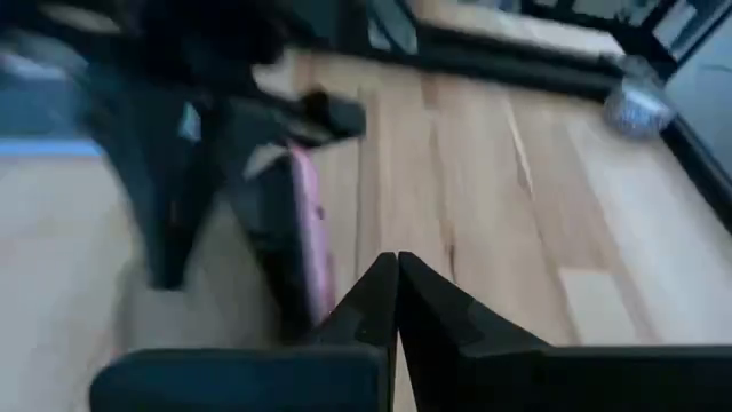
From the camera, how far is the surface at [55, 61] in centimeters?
12.7cm
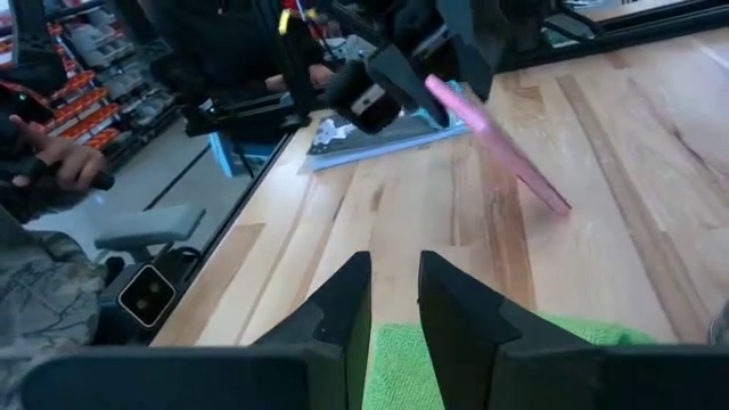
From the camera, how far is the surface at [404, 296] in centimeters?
28.1cm
